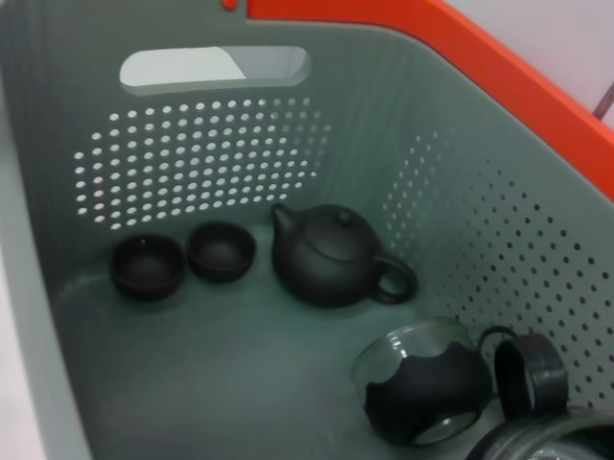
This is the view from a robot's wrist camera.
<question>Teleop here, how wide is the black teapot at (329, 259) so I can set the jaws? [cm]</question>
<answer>8 cm</answer>
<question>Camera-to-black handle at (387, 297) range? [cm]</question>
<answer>42 cm</answer>
